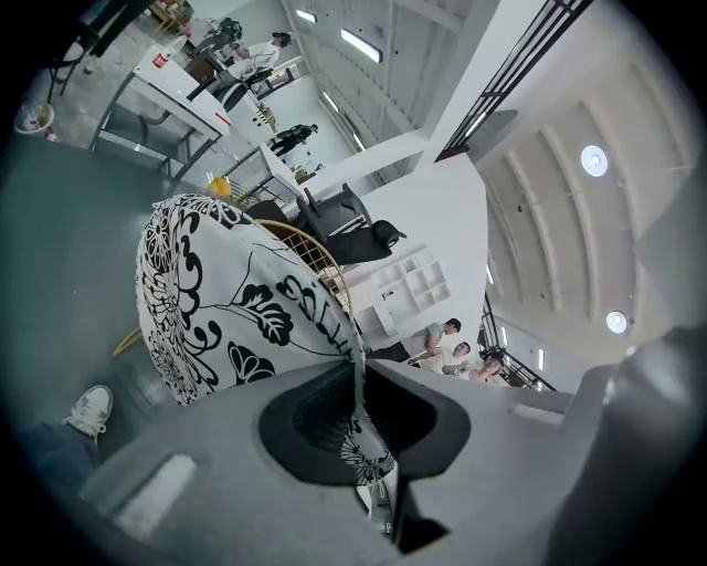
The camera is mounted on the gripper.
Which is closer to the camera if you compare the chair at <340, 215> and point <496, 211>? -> The chair at <340, 215>.
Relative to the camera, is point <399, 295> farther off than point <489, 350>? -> No.
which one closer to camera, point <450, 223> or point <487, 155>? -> Point <450, 223>.
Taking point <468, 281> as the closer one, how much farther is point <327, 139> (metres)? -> About 1.4 metres.
